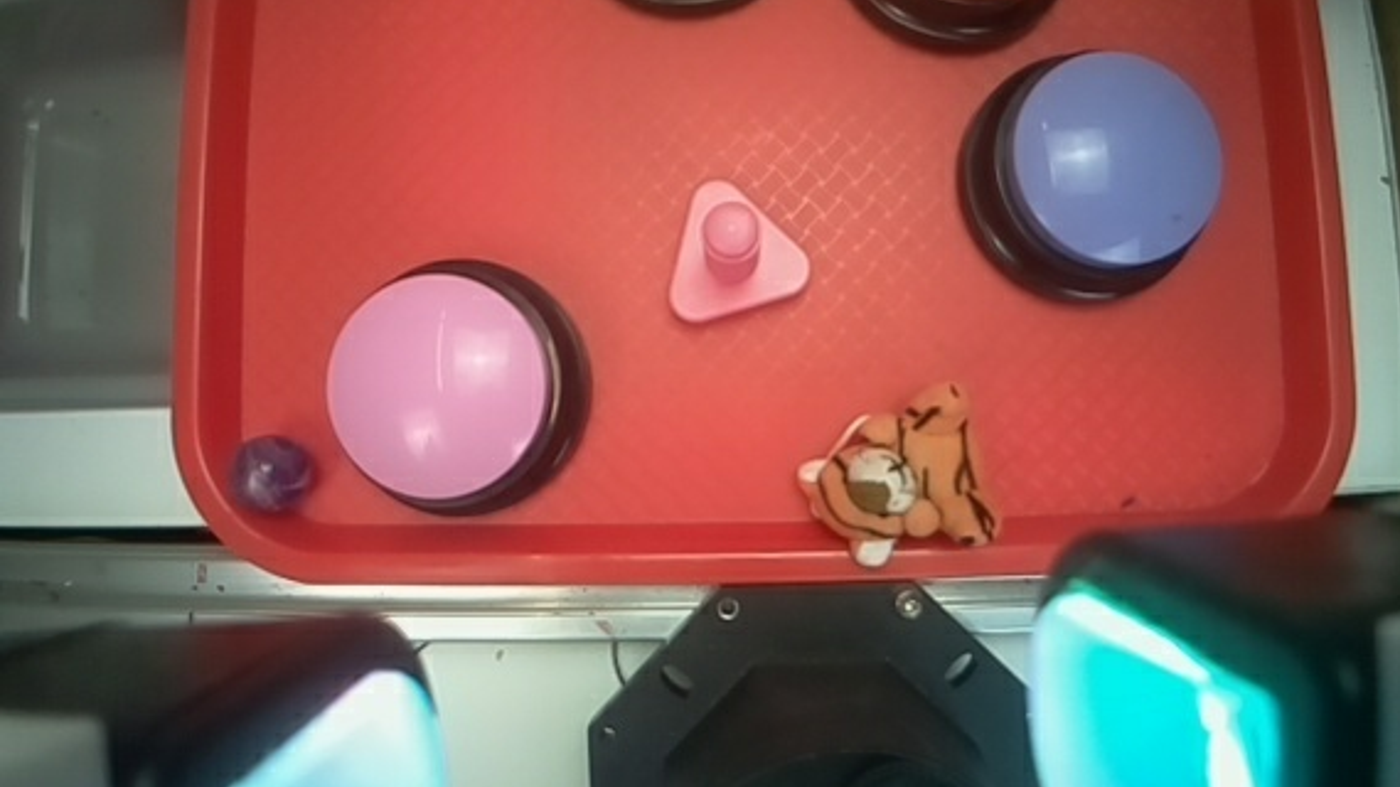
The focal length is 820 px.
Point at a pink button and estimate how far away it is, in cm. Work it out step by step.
Position in the image: (439, 382)
Endpoints: (357, 466), (516, 307)
Apparent span = sqrt((516 - 357)^2 + (466 - 307)^2) = 225 px
Physical span ≈ 6.8 cm
Depth = focal length * physical span / apparent span = 820 * 6.8 / 225 = 24.8 cm
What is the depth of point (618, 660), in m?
0.276
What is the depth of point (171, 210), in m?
0.280
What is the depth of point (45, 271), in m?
0.279
